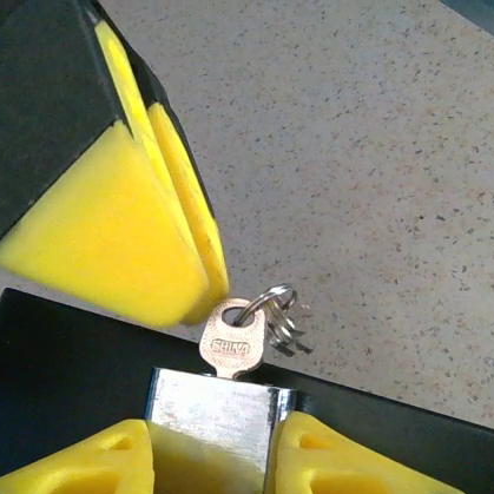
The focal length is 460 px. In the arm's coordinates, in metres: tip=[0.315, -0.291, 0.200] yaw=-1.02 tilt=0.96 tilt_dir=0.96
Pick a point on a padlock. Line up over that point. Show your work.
Padlock: pixel (210, 410)
Where the gripper would land: (213, 450)
Gap right in the picture ≈ 0.003 m
Gap up in the picture ≈ 0.007 m
Picture right, in the arm's axes = (cos(yaw), sin(yaw)) = (cos(-1.02), sin(-1.02)) = (0.523, -0.852)
Picture up, in the arm's axes = (-sin(yaw), cos(yaw)) = (0.852, 0.523)
Move = gap right × picture right + gap up × picture up = 0.003 × (0.523, -0.852) + 0.007 × (0.852, 0.523) = (0.008, 0.001) m
Goal = tip + move = (0.315, -0.291) + (0.008, 0.001) = (0.323, -0.290) m
Length of the move = √(0.008² + 0.001²) = 0.008 m
Already lined up (within 0.02 m)? 0.008 < 0.02, so yes
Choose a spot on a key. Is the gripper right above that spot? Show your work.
Key: pixel (234, 342)
Where the gripper would land: (213, 450)
Gap right in the picture ≈ 0.005 m
Gap up in the picture ≈ 0.022 m
Picture right, in the arm's axes = (cos(yaw), sin(yaw)) = (cos(-1.02), sin(-1.02)) = (0.523, -0.852)
Picture up, in the arm's axes = (-sin(yaw), cos(yaw)) = (0.852, 0.523)
Move = gap right × picture right + gap up × picture up = 0.005 × (0.523, -0.852) + 0.022 × (0.852, 0.523) = (0.021, 0.007) m
Goal = tip + move = (0.315, -0.291) + (0.021, 0.007) = (0.336, -0.284) m
Length of the move = √(0.021² + 0.007²) = 0.022 m
Lined up (within 0.02 m)? 0.022 ≥ 0.02, so no
